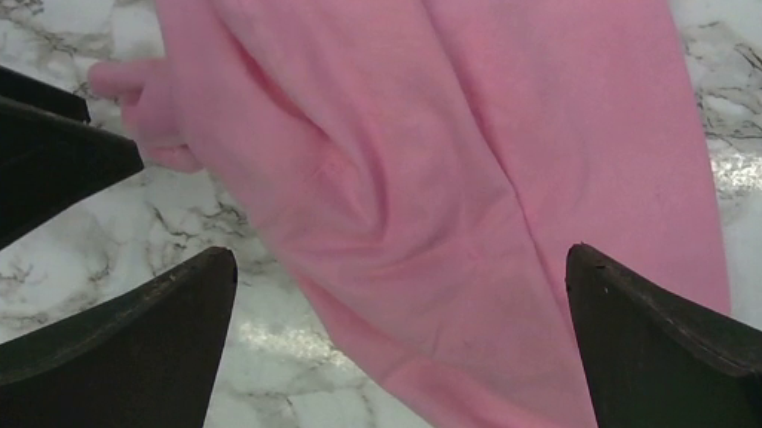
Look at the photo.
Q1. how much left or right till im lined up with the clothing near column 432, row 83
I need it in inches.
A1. 0.5 inches to the right.

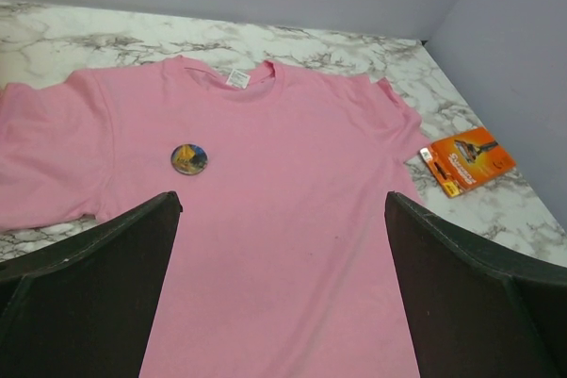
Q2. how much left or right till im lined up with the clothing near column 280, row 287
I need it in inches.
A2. 0.5 inches to the left.

